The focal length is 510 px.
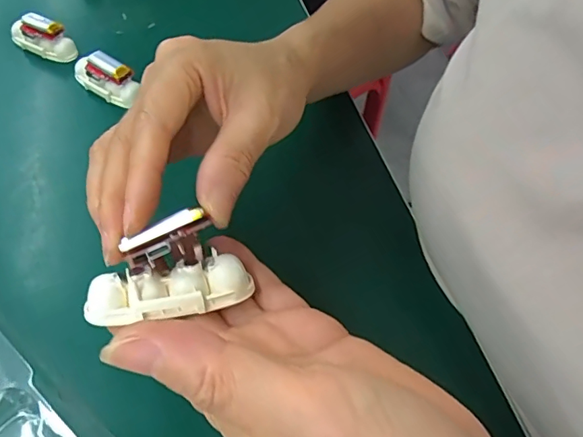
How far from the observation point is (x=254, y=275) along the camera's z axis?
21.0 centimetres

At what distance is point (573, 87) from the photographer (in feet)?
0.67

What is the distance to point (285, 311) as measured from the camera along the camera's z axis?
0.657 ft

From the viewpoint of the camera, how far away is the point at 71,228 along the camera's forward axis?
283 millimetres

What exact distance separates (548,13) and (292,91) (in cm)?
9.9

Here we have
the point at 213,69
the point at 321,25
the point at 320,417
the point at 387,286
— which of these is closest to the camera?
the point at 320,417

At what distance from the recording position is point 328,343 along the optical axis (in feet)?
0.63

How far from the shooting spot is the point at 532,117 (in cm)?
21.9

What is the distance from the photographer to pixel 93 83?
0.34 metres

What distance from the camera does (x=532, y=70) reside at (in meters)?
0.22

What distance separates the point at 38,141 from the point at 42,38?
0.10 m

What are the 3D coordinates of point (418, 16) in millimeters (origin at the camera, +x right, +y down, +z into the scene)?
(84, -140, 367)

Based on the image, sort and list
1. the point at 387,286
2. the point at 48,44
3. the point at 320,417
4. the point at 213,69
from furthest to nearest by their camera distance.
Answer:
the point at 48,44
the point at 387,286
the point at 213,69
the point at 320,417

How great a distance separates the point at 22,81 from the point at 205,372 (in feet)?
1.07

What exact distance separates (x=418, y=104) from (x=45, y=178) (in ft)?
1.26

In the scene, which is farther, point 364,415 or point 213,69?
point 213,69

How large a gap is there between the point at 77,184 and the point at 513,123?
23.7 cm

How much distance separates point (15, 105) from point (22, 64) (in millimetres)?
54

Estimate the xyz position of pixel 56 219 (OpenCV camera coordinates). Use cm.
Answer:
(-14.1, 0.2, 28.5)

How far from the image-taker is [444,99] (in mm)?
267

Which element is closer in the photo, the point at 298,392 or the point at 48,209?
the point at 298,392

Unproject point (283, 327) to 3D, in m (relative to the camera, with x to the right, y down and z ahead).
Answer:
(-0.005, 0.040, 0.194)

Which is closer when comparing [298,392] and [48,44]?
[298,392]
